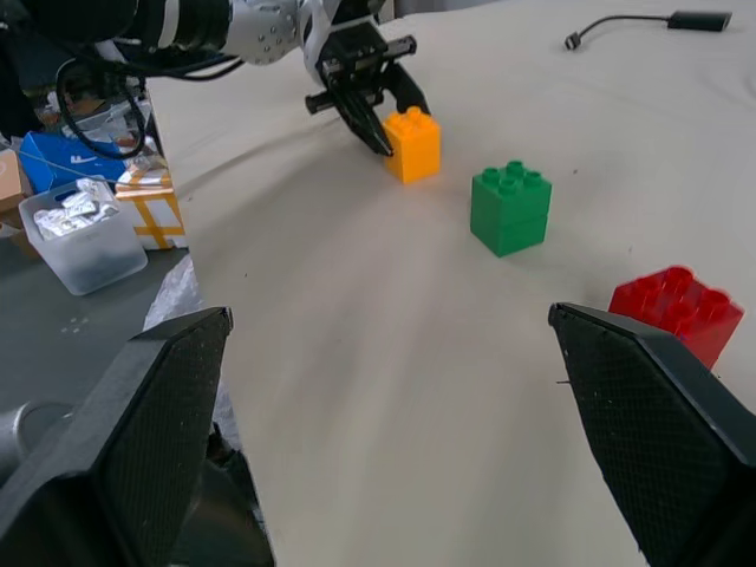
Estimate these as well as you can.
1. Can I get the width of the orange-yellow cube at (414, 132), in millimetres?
About 33 mm.
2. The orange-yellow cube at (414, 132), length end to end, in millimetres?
About 49 mm.
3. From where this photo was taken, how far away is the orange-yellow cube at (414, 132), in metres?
About 0.310 m.
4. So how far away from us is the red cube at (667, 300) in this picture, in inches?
About 6.8 in.
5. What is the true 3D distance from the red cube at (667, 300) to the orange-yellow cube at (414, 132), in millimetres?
About 192 mm.
